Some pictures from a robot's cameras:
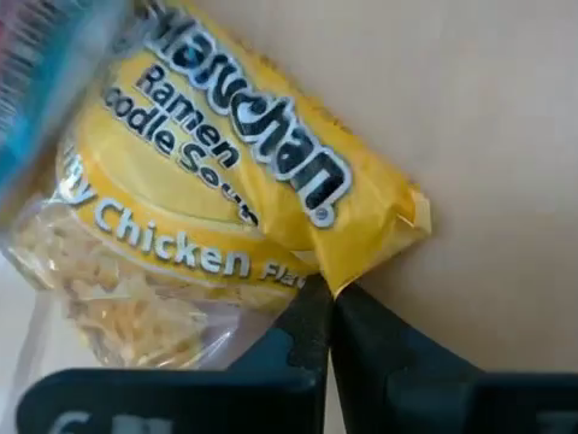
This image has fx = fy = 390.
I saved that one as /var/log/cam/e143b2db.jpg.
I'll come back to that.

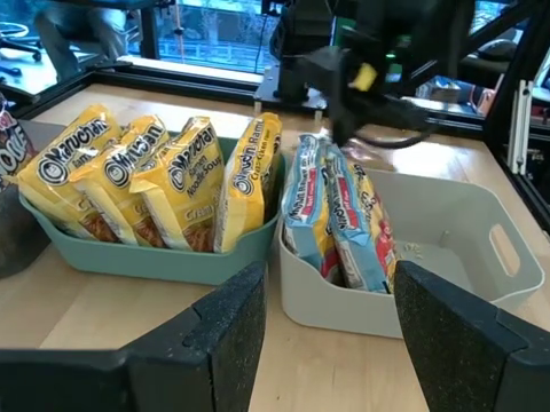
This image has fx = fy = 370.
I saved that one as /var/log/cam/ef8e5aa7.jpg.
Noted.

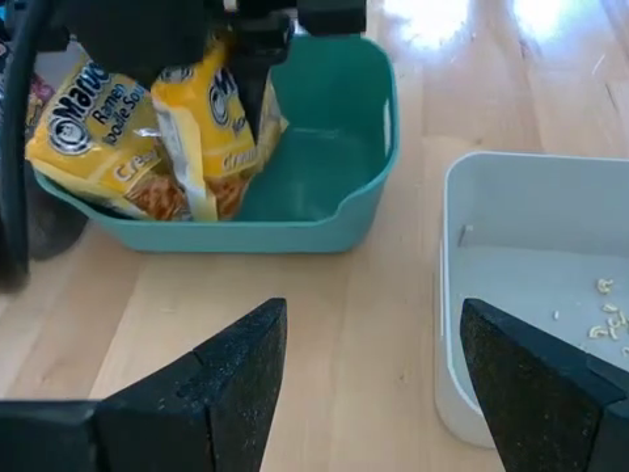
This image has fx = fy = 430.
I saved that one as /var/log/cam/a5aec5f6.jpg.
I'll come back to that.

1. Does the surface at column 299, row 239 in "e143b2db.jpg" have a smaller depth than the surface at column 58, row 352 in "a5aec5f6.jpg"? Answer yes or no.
yes
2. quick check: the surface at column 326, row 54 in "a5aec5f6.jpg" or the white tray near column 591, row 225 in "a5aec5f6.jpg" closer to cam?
the white tray near column 591, row 225 in "a5aec5f6.jpg"
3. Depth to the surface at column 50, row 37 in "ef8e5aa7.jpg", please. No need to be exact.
2568 millimeters
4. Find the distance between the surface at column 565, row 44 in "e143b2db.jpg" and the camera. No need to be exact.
96 millimeters
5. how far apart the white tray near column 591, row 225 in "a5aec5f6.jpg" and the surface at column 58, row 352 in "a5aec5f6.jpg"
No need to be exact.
339 millimeters
